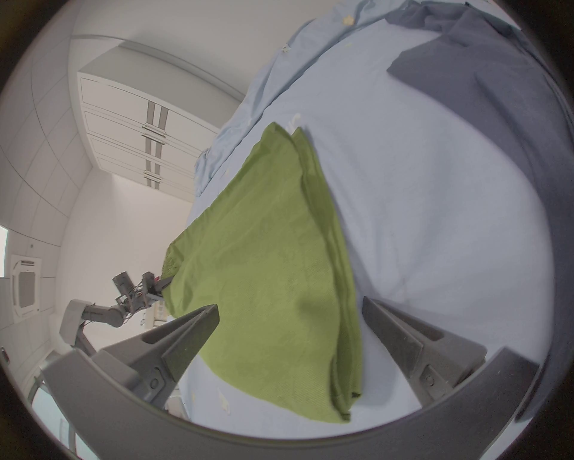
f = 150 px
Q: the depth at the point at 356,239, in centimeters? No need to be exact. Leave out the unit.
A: 9
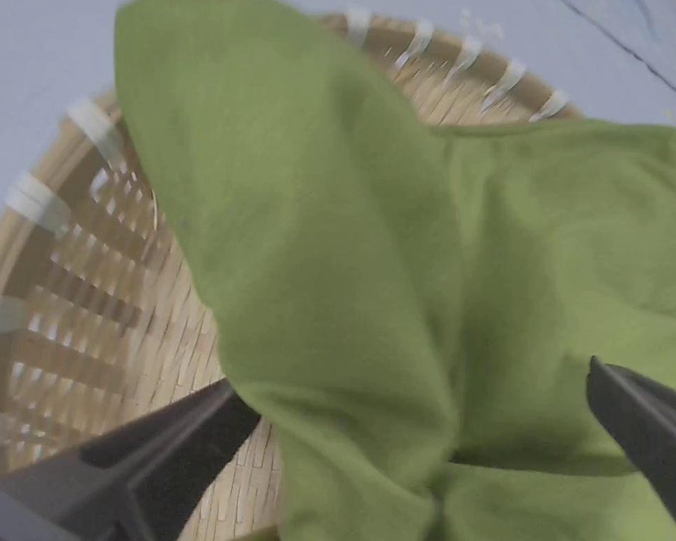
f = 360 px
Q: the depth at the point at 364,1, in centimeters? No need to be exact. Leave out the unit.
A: 23
